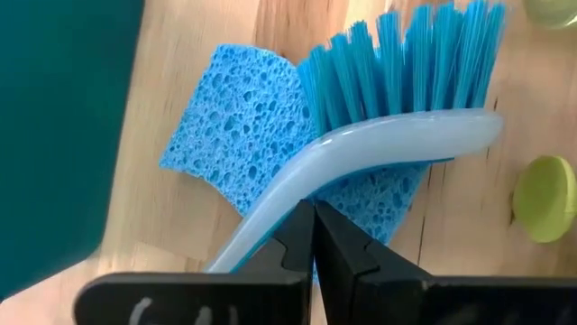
Query: Depth reading at the point at <107, 88>?
(1) 149 millimetres
(2) 320 millimetres
Result: (1) 149 millimetres
Query: Work out how far the point at <107, 88> is from the point at <482, 258>.
(1) 191 millimetres
(2) 312 millimetres
Result: (1) 191 millimetres
Query: The point at <121, 270> or the point at <21, 148>: which one is farther away from the camera?
(1) the point at <21, 148>
(2) the point at <121, 270>
Result: (2) the point at <121, 270>
